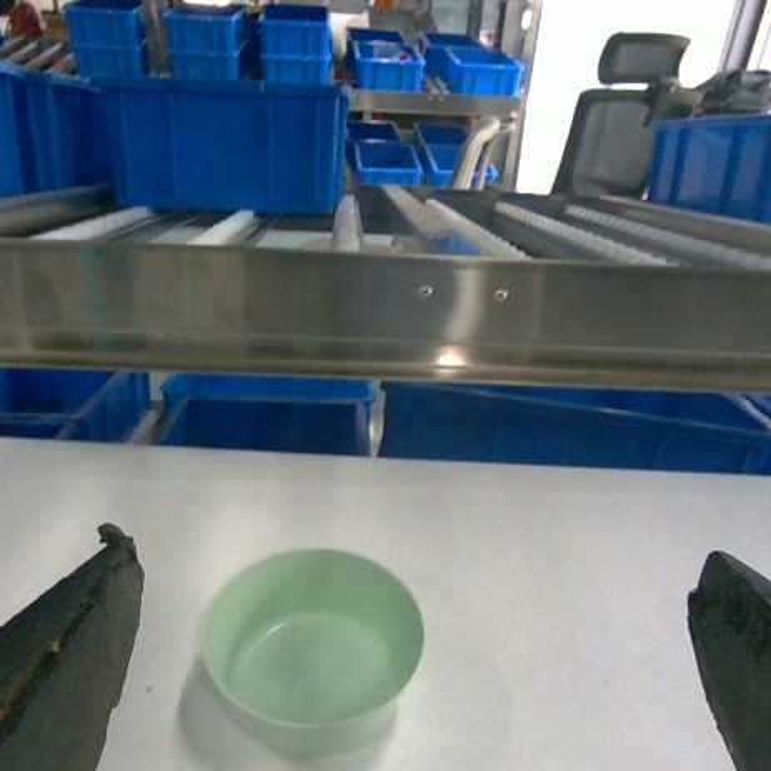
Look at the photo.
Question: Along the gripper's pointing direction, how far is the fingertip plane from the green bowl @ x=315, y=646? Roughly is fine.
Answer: 0.20 meters

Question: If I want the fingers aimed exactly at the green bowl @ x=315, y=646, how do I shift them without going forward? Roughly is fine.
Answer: left 0.04 meters, then down 0.25 meters

